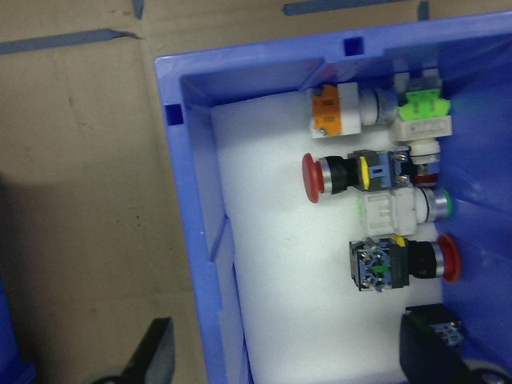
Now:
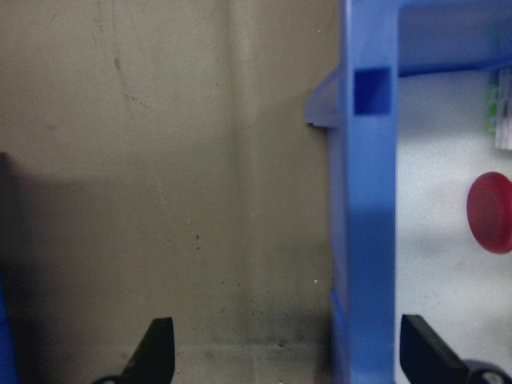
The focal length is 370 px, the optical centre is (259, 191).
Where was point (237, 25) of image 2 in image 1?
[149, 71]
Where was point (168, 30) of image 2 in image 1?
[103, 77]
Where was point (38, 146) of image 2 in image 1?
[19, 162]
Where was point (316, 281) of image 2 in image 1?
hidden
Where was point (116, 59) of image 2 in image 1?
[70, 99]
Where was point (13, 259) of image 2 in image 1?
[5, 245]
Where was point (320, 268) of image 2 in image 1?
hidden
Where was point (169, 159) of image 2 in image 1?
[112, 163]
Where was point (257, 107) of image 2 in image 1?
hidden
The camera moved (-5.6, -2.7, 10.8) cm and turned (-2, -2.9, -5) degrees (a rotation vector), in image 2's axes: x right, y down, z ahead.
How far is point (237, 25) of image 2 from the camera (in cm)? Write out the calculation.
Match in image 1: (149, 71)
Lens distortion: small
Corrected for the turn = (149, 71) rotated by (2, 2.9, 5) degrees = (179, 50)
Disparity in x = 179 - 237 = -58 px
Pixels from centre = 179 - 259 = -80 px
Depth = (focal length × move right - pixels from centre × move ahead) / disparity = (370 × (-5.6) - (-80) × 10.8) / (-58) = (-2072 - (-864)) / (-58) = -1208 / (-58) = 20.8 cm
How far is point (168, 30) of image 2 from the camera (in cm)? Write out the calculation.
Match in image 1: (103, 77)
Lens distortion: small
Corrected for the turn = (103, 77) rotated by (2, 2.9, 5) degrees = (134, 53)
Disparity in x = 134 - 168 = -34 px
Pixels from centre = 134 - 259 = -125 px
Depth = (focal length × move right - pixels from centre × move ahead) / disparity = (370 × (-5.6) - (-125) × 10.8) / (-34) = (-2072 - (-1350)) / (-34) = -722 / (-34) = 21.2 cm
